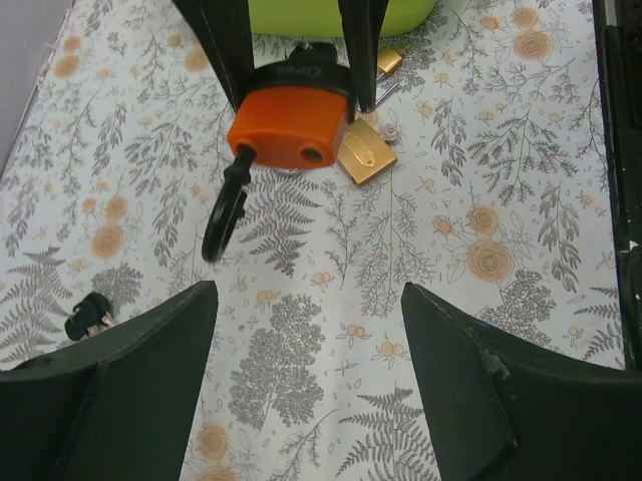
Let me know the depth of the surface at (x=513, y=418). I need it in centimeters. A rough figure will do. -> Close to 7 cm.
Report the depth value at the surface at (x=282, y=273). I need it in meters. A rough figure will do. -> Estimated at 0.40 m.
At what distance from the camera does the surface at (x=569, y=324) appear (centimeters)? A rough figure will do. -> 34 cm, roughly.
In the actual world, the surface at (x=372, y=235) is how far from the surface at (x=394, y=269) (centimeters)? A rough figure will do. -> Best guess: 4 cm.
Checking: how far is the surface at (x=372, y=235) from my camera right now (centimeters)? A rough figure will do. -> Maybe 40 cm.
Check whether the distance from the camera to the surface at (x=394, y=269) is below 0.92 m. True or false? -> True
